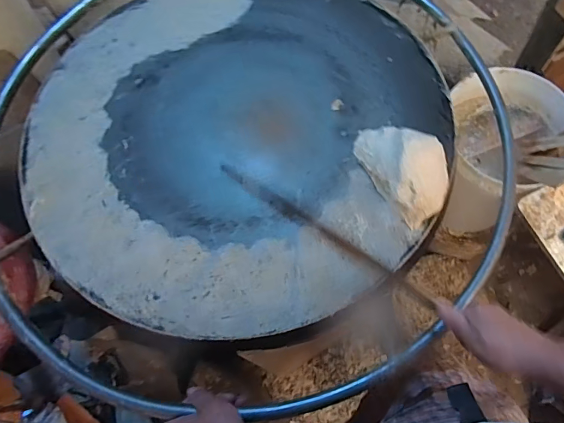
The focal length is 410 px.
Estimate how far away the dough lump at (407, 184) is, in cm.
56.8
